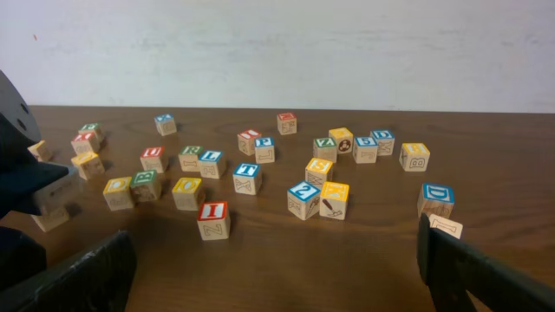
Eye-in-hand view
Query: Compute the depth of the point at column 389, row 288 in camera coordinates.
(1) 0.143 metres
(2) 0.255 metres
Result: (2)
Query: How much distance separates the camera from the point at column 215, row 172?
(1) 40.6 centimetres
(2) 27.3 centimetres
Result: (1)
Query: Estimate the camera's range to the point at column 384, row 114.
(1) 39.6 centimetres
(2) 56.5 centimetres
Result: (2)
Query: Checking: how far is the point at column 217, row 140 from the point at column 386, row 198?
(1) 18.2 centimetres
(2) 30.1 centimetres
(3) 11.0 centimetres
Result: (2)
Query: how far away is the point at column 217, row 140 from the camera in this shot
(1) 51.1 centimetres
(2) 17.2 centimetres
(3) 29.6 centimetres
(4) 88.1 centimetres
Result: (1)
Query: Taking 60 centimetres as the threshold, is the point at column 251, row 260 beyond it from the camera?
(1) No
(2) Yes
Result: (1)
